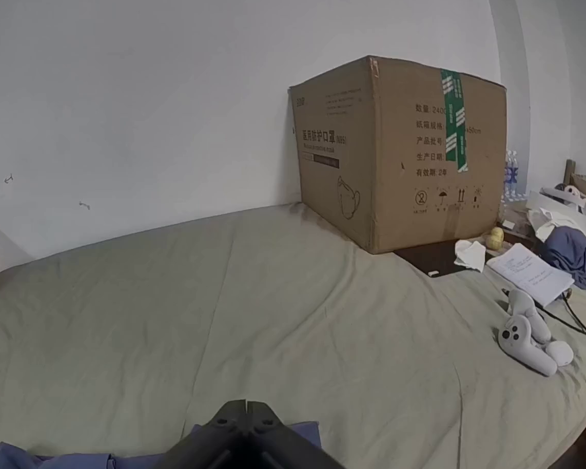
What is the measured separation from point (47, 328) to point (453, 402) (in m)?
0.806

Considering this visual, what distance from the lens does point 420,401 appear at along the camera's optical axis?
32.7cm

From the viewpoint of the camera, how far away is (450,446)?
257mm

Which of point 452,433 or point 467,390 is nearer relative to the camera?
point 452,433

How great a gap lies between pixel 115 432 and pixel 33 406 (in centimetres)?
18.8

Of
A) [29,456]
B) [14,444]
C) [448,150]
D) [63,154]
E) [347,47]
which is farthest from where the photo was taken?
[347,47]

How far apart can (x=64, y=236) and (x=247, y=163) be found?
85.2 centimetres

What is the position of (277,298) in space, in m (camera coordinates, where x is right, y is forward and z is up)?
(-0.029, 0.572, -0.128)

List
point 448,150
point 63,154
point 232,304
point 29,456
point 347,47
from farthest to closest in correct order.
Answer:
point 347,47 > point 63,154 > point 448,150 > point 232,304 > point 29,456

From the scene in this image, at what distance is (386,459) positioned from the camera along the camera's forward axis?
254mm

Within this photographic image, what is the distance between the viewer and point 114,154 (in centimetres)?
98.8

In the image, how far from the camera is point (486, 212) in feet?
2.755

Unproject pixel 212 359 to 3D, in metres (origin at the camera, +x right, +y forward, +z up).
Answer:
(-0.123, 0.412, -0.194)

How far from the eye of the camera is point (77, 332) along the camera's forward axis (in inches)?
18.54

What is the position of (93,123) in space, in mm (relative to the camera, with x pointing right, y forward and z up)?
(-748, 918, 472)

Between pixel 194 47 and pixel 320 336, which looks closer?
pixel 320 336

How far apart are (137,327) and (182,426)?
0.882ft

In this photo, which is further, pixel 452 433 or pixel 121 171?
pixel 121 171

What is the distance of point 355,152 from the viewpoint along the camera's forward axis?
75.7 centimetres

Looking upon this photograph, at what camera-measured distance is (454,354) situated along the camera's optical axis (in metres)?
0.402

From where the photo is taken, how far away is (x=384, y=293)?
0.575 metres

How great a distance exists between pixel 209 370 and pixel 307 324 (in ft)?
0.614

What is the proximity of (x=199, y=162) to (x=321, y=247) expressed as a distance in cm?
63.5
